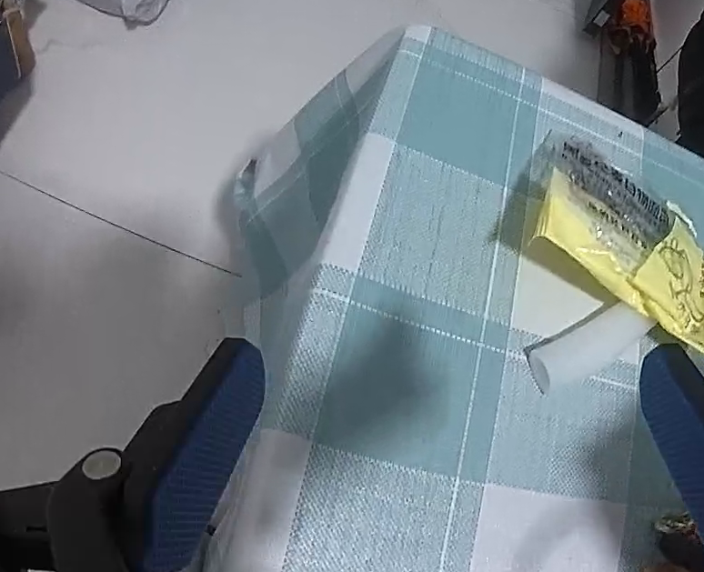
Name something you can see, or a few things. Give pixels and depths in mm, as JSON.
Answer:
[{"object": "white foam strip", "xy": [578, 349], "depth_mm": 229}, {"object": "teal checked cloth", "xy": [376, 540], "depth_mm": 191}, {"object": "yellow plastic bag", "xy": [633, 242], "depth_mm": 233}]

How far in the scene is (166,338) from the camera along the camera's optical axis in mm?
599

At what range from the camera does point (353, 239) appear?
22.9cm

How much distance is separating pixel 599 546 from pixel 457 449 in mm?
81

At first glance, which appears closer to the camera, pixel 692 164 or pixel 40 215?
pixel 692 164

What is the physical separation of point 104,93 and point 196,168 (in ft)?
0.585

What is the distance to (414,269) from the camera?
0.232 metres

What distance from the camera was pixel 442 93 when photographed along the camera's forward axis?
0.877 ft

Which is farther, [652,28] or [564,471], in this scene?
[652,28]

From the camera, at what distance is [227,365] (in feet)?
0.341

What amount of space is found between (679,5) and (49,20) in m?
1.107

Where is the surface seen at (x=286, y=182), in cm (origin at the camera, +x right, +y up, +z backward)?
(-4.9, 7.4, -40.3)

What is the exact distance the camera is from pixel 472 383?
0.221m

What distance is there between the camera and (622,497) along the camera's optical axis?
21.8 centimetres

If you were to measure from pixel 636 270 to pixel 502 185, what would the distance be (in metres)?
0.075

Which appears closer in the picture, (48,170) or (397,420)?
(397,420)

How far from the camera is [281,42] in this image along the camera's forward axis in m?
0.775

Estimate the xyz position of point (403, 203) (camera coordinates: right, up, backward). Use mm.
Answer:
(22, 36, -241)
